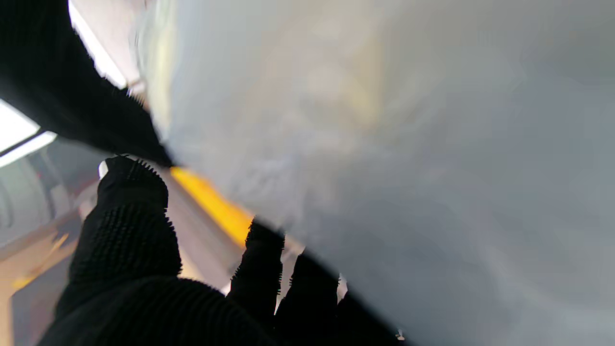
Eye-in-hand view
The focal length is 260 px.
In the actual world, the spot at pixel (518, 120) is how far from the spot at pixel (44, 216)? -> 889 millimetres
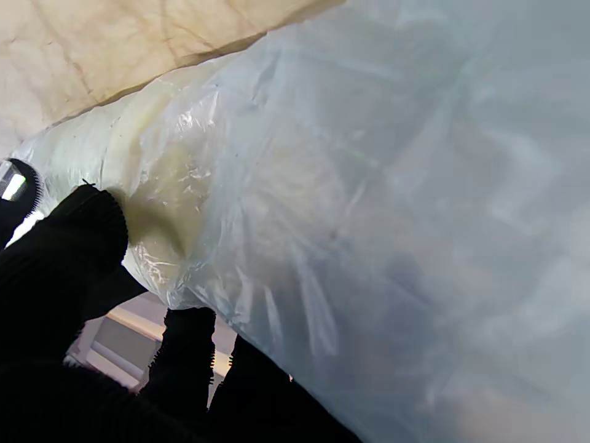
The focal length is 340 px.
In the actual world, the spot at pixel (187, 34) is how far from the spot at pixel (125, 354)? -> 675 millimetres
